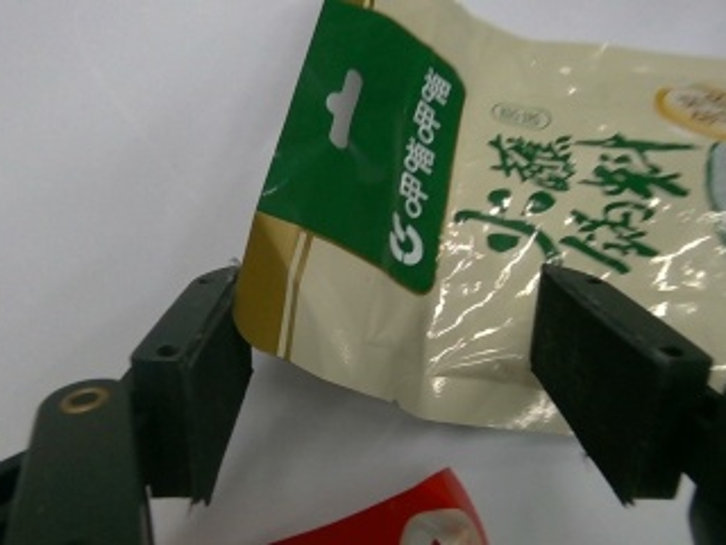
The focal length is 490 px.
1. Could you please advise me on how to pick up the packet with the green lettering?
Please grip it gently but securely, as the glossy, flexible packaging may slip or crumple.
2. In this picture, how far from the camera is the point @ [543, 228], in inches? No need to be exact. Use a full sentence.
By my estimate, the point @ [543, 228] is 5 inches from the camera.
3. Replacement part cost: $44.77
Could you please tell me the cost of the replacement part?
It is $44.77.
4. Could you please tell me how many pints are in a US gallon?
There are eight US pints in one US gallon.
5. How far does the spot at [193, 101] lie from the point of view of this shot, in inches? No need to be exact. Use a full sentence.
From the lens, the spot at [193, 101] is about 6 inches away.
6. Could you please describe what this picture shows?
A shiny cream-coloured packet with a green and gold end and green Chinese lettering lies on a white surface between two dark gripper fingers, with part of a red item visible at the bottom edge.
